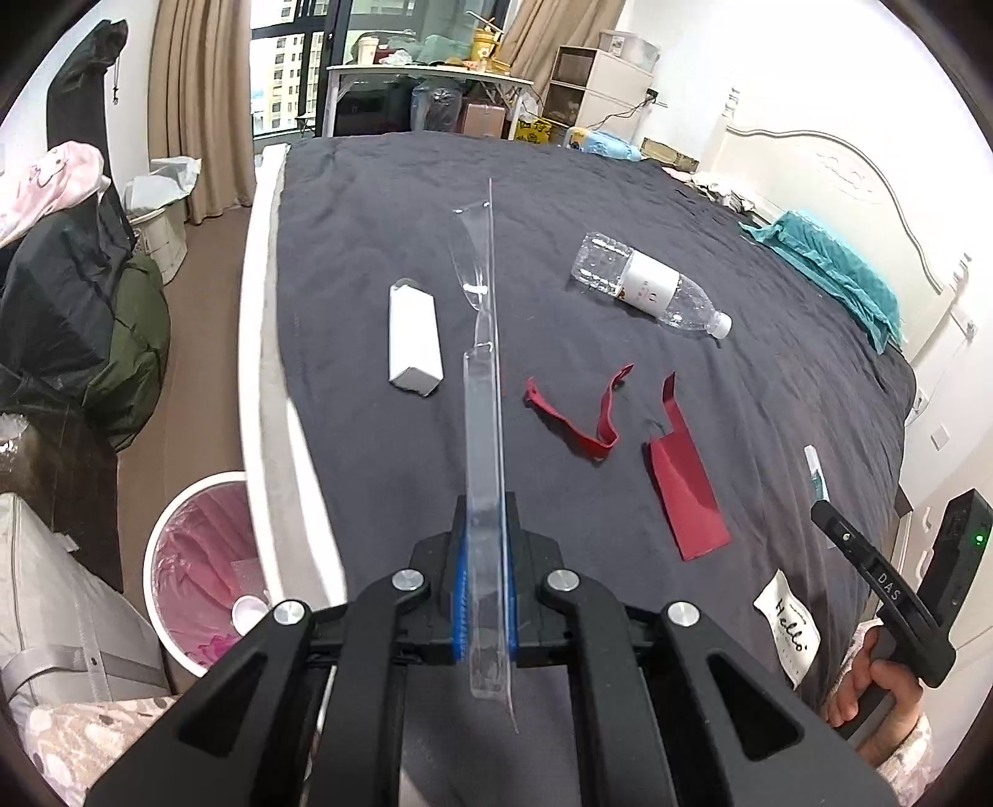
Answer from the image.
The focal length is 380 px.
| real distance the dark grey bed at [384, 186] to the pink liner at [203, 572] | 66.4 centimetres |
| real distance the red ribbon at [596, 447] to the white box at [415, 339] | 15.7 centimetres |
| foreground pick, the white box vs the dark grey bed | the white box |
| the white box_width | 4.1 centimetres |
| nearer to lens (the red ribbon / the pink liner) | the red ribbon |
